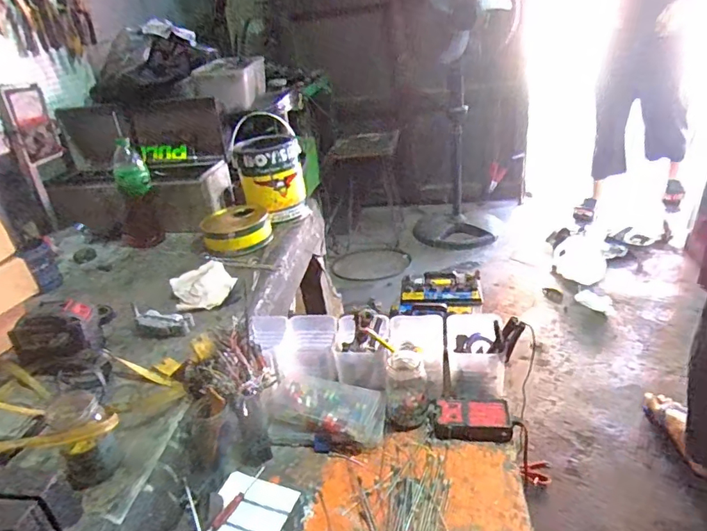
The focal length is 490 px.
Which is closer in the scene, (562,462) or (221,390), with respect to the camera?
(221,390)

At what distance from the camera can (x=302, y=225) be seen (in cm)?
129.0

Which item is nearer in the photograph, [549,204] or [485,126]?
[485,126]

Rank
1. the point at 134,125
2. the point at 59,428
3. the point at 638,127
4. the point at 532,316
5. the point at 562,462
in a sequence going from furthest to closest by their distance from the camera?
the point at 638,127 → the point at 532,316 → the point at 134,125 → the point at 562,462 → the point at 59,428

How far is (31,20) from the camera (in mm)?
1244

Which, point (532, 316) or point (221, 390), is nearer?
point (221, 390)

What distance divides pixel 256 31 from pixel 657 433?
7.382ft

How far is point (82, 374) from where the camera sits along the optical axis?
2.523 feet

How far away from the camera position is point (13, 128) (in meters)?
1.070

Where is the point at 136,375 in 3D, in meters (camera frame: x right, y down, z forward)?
(-0.349, 0.175, 0.782)

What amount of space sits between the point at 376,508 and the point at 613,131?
7.252ft

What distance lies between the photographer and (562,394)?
140.3cm

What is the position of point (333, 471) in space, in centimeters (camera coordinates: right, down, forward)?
(-2.7, 28.5, 68.0)

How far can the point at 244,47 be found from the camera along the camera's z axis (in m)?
2.282

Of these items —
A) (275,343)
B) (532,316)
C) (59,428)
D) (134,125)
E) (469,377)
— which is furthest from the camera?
(532,316)

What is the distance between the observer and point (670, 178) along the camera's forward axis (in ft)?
8.073

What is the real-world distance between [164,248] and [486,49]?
1526mm

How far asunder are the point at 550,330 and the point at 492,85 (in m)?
1.140

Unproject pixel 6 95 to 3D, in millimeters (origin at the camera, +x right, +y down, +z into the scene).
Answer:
(-753, -369, 1046)

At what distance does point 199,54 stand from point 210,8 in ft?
2.381

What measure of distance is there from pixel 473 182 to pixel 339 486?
6.552 ft

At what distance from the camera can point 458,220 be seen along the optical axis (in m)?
2.373

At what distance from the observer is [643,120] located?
2215 mm
